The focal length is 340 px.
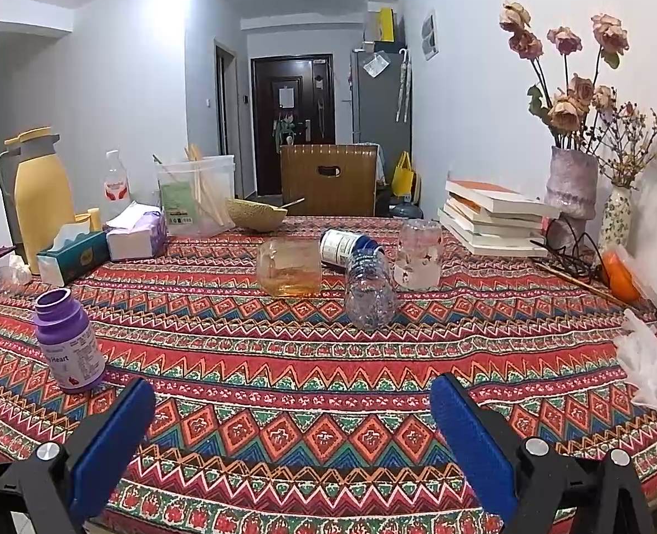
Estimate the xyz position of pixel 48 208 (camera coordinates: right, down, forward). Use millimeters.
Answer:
(-556, -126, 508)

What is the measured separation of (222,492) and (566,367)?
36.6cm

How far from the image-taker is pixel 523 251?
0.617 m

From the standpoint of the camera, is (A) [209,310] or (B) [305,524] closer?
(B) [305,524]

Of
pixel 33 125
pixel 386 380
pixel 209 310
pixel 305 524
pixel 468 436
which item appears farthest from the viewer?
pixel 33 125

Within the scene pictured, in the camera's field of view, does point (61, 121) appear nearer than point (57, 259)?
No

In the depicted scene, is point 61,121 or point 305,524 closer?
point 305,524

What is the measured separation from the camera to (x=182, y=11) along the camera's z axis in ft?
7.035

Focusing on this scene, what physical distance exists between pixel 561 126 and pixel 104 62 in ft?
11.441

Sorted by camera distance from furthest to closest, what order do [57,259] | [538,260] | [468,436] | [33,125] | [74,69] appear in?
[33,125] → [74,69] → [538,260] → [57,259] → [468,436]

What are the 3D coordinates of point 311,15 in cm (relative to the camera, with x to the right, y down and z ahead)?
(-12.6, -344.9, 375.0)

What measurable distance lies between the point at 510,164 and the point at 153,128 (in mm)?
2750

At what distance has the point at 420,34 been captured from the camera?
221.4cm

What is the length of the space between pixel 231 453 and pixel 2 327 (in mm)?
450

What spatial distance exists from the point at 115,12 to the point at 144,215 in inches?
123.87

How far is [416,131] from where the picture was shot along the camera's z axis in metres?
2.800

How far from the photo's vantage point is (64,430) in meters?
0.212

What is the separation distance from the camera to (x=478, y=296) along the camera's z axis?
46.7 centimetres

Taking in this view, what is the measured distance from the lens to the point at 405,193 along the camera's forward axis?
286.1 centimetres

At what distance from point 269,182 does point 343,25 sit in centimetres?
265.7

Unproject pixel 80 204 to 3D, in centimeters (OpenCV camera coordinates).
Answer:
(-253.7, -68.3, 281.5)

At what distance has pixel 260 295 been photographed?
1.546ft

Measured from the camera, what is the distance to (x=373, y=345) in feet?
1.203
